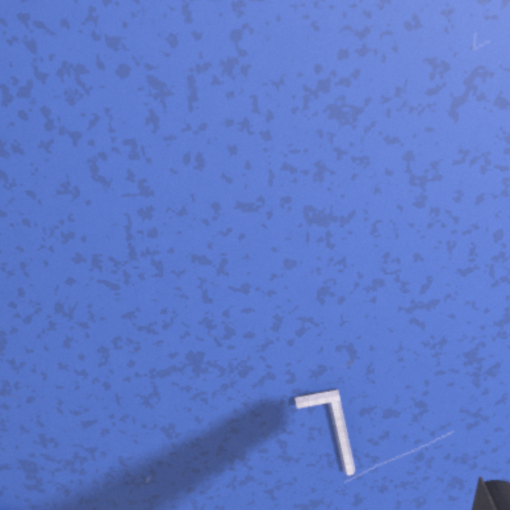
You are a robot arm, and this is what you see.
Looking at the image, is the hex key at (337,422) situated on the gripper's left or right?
From what I can see, right.
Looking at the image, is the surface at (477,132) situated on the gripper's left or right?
From what I can see, right.
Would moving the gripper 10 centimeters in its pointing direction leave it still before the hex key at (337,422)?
No
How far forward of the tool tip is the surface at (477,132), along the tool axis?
Estimated 5.8 centimeters.
